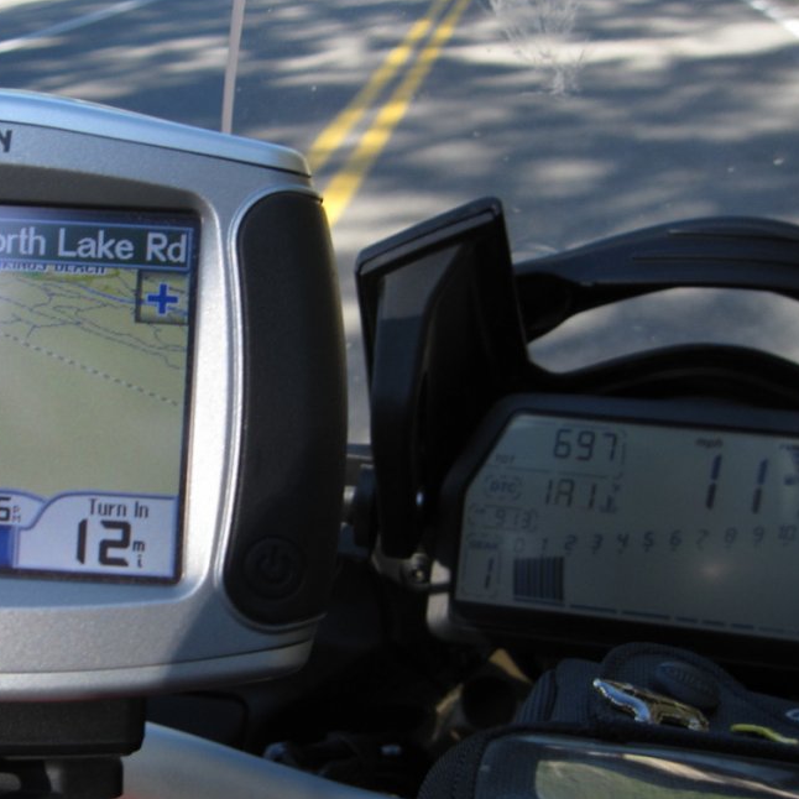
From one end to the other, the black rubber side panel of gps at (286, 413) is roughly 68 mm.
